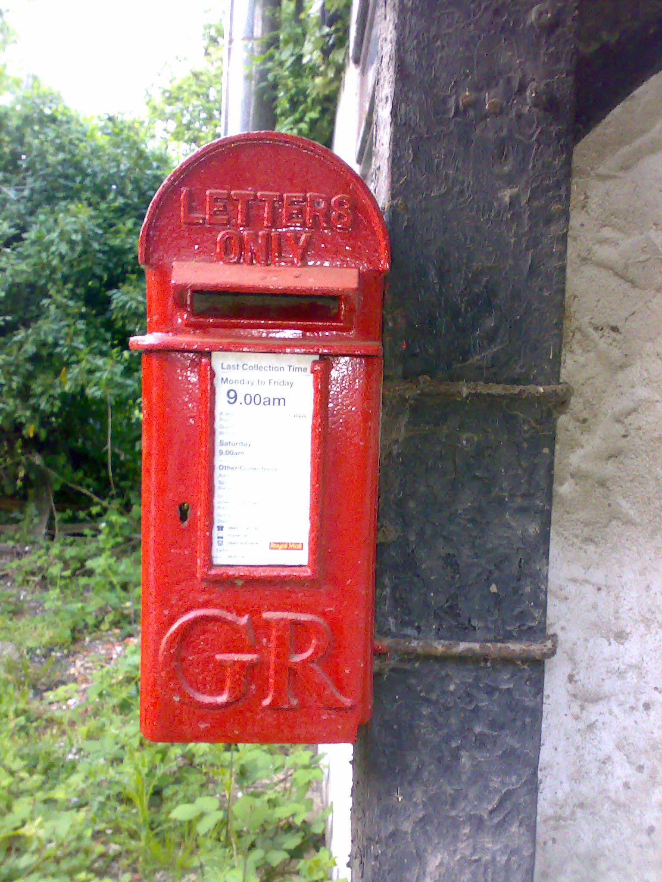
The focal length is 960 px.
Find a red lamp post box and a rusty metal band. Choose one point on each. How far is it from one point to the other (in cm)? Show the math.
Red lamp post box: at (259, 445), depth ≈ 79.1 cm
Rusty metal band: at (483, 391), depth ≈ 81.2 cm
Difference in the image plane ≈ 19.4 cm
Depth difference = 81.2 - 79.1 = 2.1 cm
Straight-line distance = √(difference in the image plane² + depth difference²) = √(19.4² + 2.1²) = 19.5 cm
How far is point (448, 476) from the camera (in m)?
0.82
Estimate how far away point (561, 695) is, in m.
0.91
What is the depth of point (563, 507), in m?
0.91
